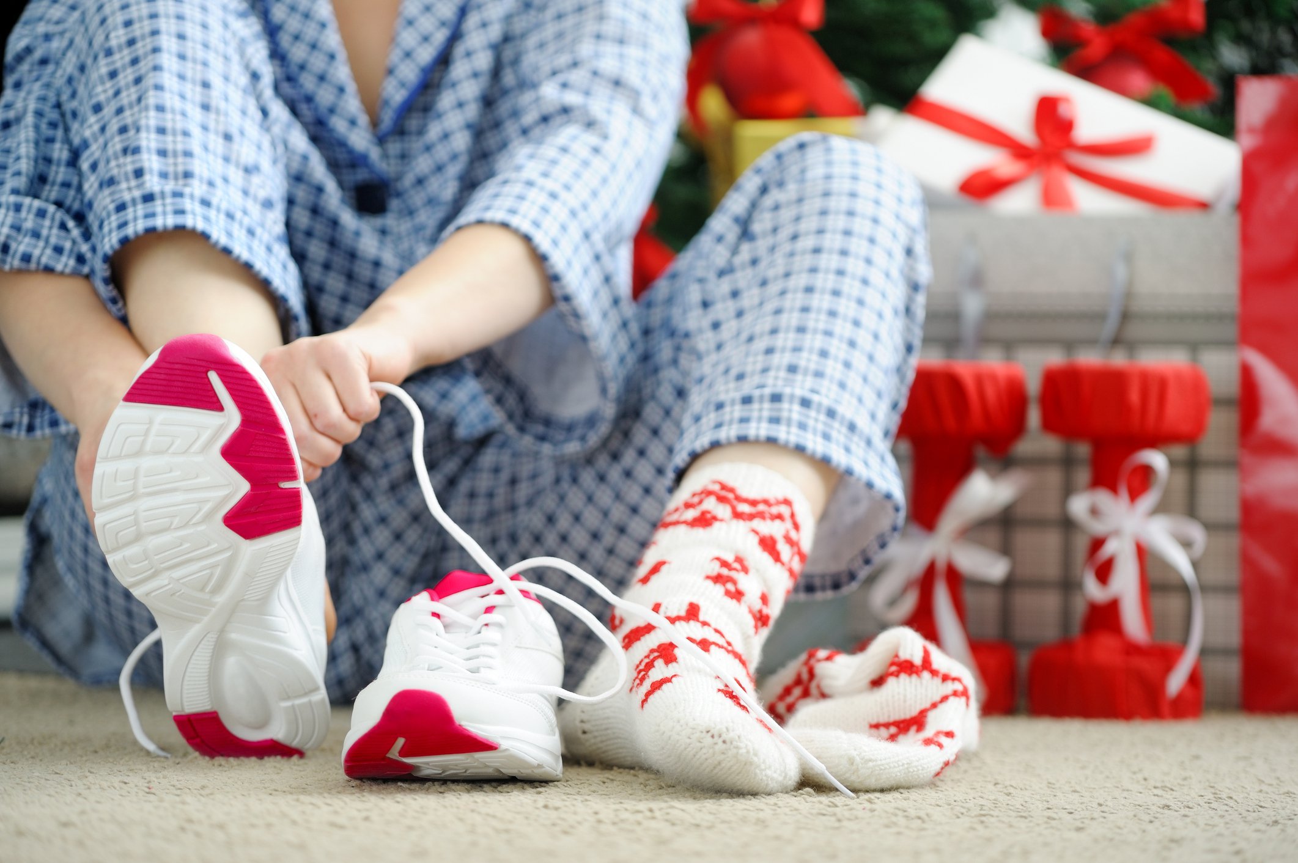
A grasp on the white knit sock at (723, 616) requires a jaw opening of about 0.088 metres.
From one end to the other, the pink rubber outsole at (250, 464) is roughly 0.229 metres.
Edge to edge, the sneaker with pink sole at (217, 549) spans 0.117 metres.
The physical length of the sneaker with pink sole at (217, 549) comes to roughly 0.235 metres.
A gripper closing on the pink rubber outsole at (250, 464) needs an opening of about 0.101 metres.
